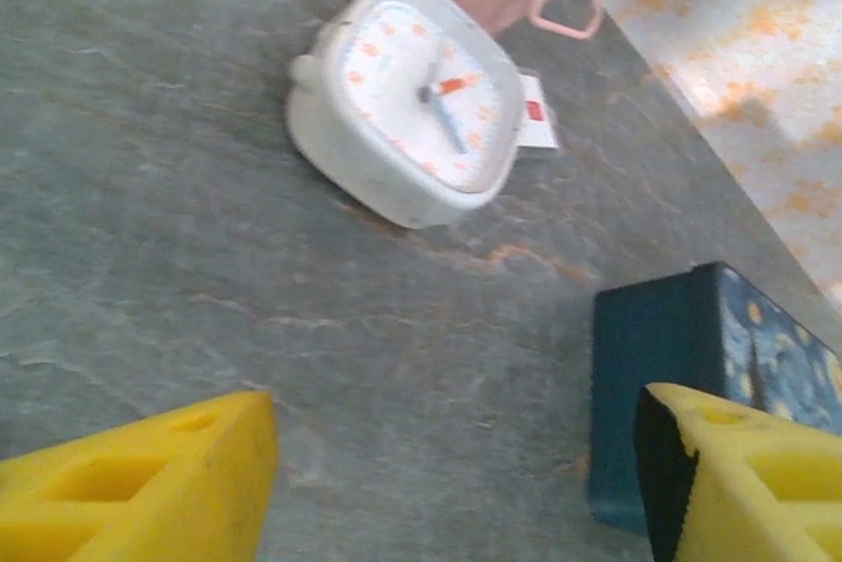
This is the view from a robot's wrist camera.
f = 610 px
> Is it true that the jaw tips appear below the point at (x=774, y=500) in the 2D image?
no
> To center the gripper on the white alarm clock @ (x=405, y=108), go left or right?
left
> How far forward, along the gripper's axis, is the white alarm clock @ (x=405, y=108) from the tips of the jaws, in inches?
about 6.4 inches
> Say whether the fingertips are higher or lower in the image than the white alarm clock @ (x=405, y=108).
lower
